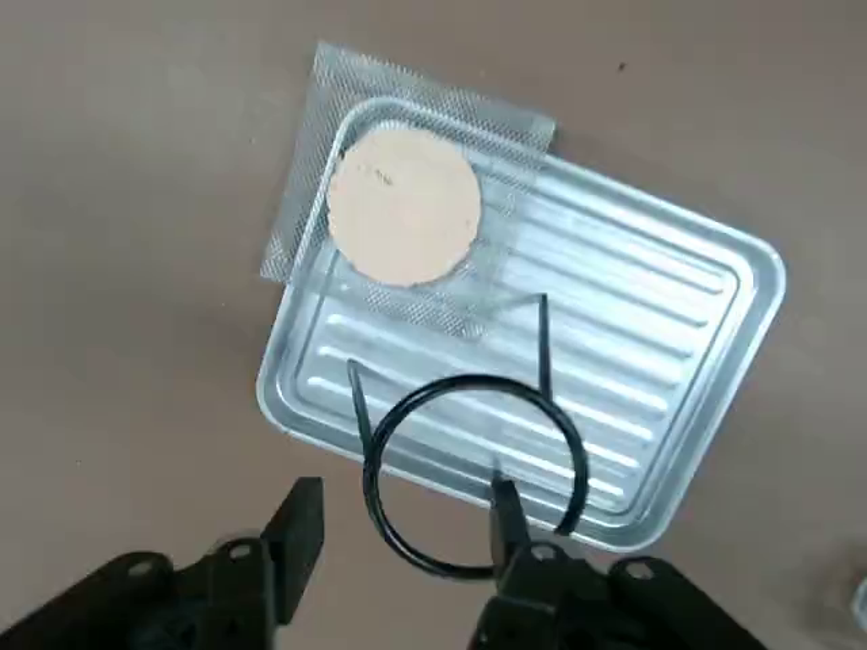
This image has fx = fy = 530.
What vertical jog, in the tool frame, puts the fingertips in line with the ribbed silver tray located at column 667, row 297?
5.2 centimeters up in the tool frame.

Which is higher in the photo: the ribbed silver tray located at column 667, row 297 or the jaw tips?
The ribbed silver tray located at column 667, row 297 is higher in the photo.

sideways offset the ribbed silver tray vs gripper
Something like 13.7 centimeters right.

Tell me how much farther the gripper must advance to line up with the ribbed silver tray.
Roughly 15.2 centimeters ahead of the tips.

